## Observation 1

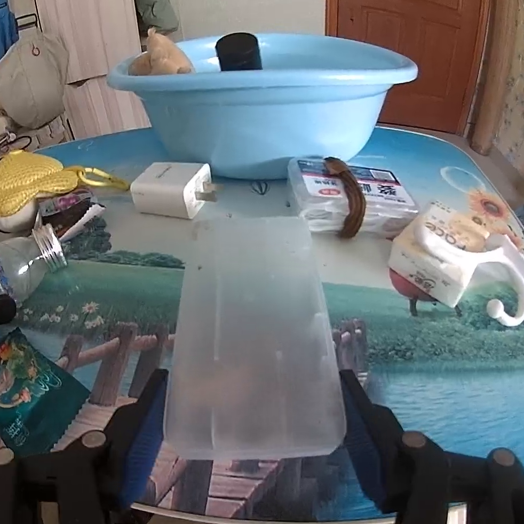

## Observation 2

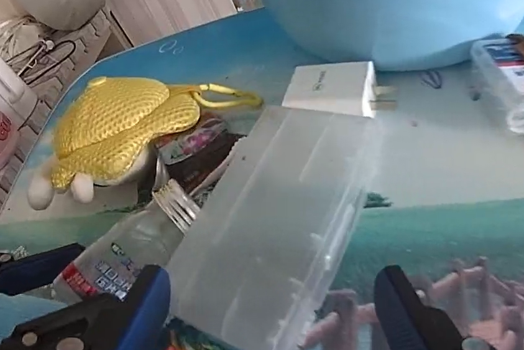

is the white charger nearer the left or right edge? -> right
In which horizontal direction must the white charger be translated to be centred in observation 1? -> right
